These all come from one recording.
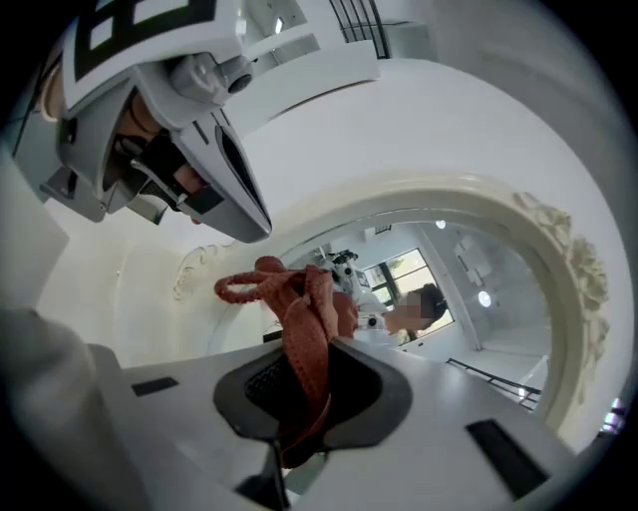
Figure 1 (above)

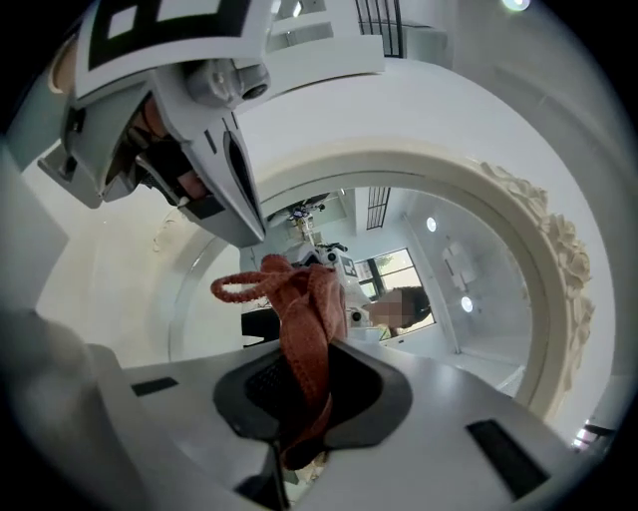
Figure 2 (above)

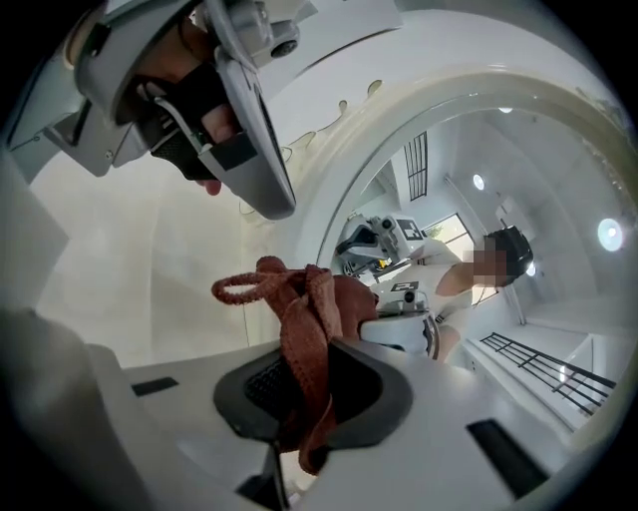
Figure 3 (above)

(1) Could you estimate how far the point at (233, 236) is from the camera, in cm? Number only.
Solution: 24.0
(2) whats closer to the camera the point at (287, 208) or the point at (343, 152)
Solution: point at (287, 208)
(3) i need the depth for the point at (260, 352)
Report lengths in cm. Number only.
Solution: 7.4
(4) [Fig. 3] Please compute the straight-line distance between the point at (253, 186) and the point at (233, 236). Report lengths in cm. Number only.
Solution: 19.9
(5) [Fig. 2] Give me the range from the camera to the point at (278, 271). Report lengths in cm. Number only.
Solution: 10.9
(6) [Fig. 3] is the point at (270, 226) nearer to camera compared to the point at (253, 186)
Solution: No
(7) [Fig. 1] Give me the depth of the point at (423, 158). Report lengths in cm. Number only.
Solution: 16.4
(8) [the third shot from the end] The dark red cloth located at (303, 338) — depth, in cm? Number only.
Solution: 8.0
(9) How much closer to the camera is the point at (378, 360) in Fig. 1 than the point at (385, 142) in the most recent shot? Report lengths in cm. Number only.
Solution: 8.0
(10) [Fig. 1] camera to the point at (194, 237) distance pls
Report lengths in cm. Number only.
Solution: 30.4
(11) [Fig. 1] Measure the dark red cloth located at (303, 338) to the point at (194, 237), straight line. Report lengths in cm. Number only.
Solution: 38.1
